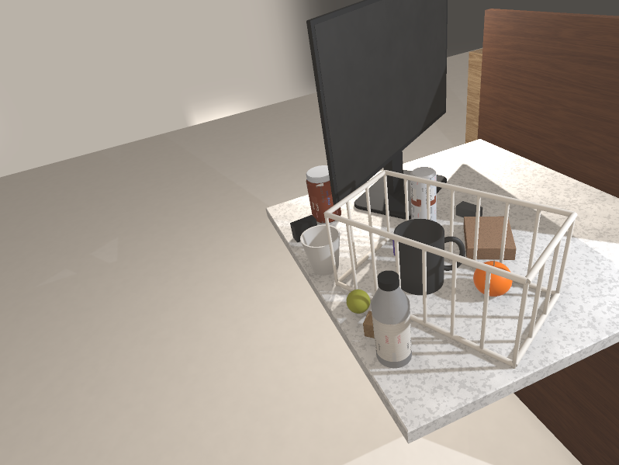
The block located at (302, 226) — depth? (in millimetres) 974 mm
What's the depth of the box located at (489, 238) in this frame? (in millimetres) 843 mm
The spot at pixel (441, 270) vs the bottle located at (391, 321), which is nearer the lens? The bottle located at (391, 321)
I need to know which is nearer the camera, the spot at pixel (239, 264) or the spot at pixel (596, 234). The spot at pixel (596, 234)
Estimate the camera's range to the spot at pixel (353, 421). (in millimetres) 1589 mm
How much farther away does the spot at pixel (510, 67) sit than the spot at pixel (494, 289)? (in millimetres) 382 mm
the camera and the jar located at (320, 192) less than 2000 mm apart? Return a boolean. True
